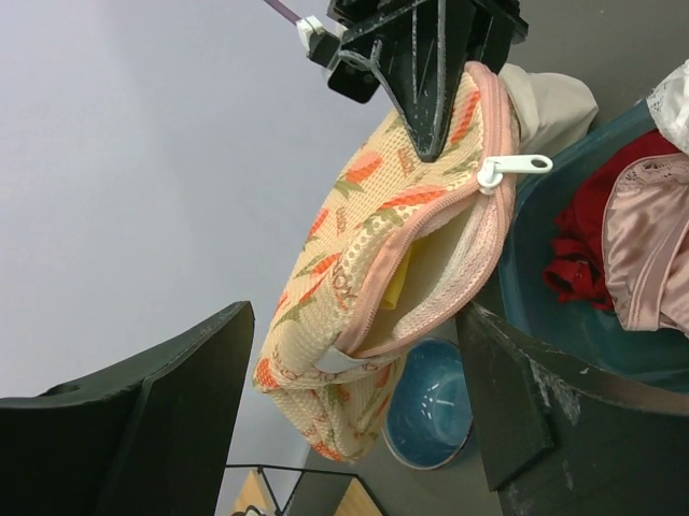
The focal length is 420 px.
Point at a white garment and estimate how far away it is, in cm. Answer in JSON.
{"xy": [556, 106], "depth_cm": 43.5}
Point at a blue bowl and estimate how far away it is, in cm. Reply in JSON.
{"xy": [426, 429], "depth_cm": 49.9}
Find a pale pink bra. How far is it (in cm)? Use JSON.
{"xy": [647, 210], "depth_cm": 31.8}
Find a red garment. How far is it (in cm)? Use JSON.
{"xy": [573, 274], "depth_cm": 40.4}
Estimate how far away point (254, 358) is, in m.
0.678
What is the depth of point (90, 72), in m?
0.551
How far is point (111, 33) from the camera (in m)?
0.561
